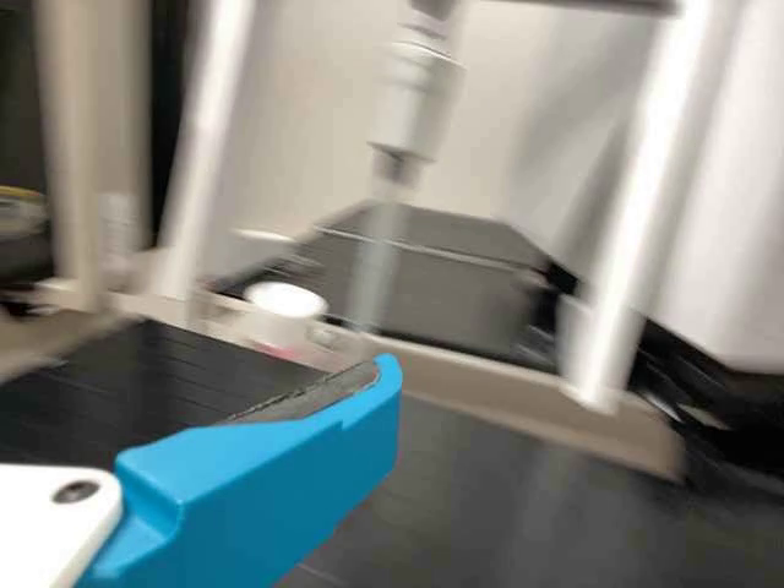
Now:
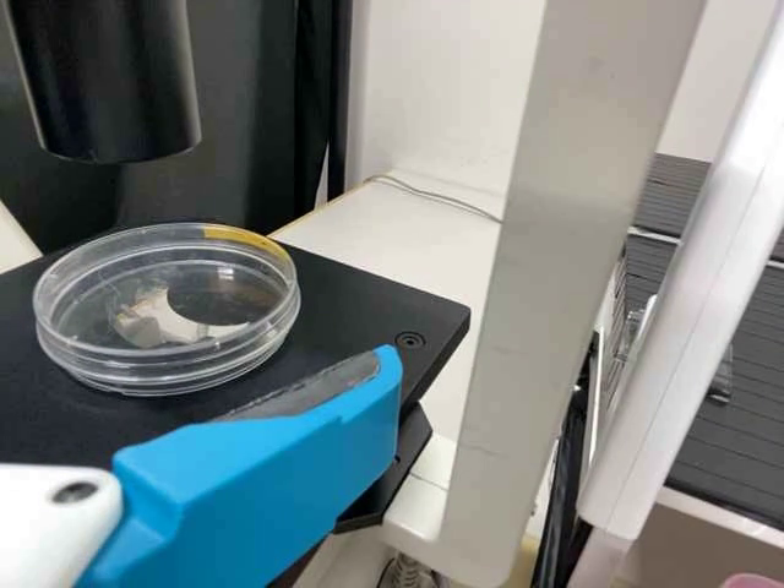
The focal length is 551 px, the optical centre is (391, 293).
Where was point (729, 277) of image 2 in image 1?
[188, 165]
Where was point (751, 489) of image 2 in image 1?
hidden
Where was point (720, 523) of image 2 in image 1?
[237, 313]
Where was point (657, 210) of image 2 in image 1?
[347, 226]
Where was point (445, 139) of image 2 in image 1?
[260, 210]
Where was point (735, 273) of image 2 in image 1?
[189, 163]
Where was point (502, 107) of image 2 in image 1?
[300, 185]
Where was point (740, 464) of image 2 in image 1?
hidden
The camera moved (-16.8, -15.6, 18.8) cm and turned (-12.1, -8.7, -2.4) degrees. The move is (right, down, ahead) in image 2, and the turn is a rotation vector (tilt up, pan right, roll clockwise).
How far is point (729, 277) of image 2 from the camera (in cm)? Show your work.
Match in image 1: (188, 165)
Lens distortion: small
Without the rotation = (188, 165) rotated by (12.1, 8.7, 2.4) degrees = (276, 36)
Disparity in x = 276 - 729 = -453 px
Pixels from centre = 276 - 391 = -115 px
Depth = (focal length * move right - pixels from centre * move ahead) / disparity = (551 * (-16.8) - (-115) * 18.8) / (-453) = (-9256.8 - (-2162)) / (-453) = -7094.8 / (-453) = 15.7 cm
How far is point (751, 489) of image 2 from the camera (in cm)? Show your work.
Match in image 1: hidden, so can't triangulate
Depth by eye: about 21.1 cm
